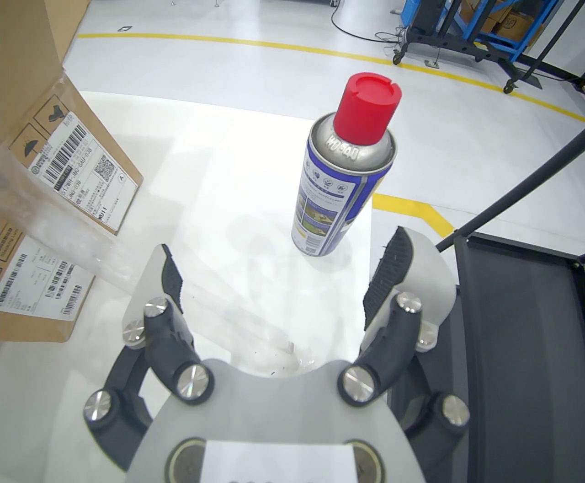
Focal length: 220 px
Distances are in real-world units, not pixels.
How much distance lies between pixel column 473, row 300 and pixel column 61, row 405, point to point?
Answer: 69.9cm
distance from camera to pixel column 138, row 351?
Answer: 7.5cm
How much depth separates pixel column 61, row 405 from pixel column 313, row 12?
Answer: 207.1cm
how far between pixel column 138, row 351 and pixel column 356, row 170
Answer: 14.6cm
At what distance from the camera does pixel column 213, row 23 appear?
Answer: 208.5cm
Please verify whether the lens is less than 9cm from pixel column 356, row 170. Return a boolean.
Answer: false
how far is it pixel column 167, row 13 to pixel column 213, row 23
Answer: 64.5cm
